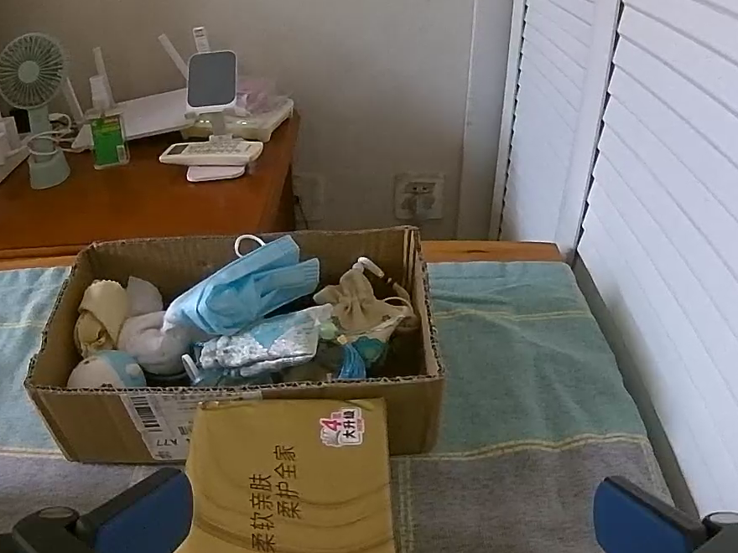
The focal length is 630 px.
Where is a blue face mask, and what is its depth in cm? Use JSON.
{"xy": [265, 278], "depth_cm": 35.6}
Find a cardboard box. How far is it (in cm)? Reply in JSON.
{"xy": [97, 426], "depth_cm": 31.2}
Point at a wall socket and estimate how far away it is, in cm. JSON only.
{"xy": [418, 195], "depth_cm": 108.2}
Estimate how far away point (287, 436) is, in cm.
28.3
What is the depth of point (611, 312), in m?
0.47
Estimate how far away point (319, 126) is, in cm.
98.6
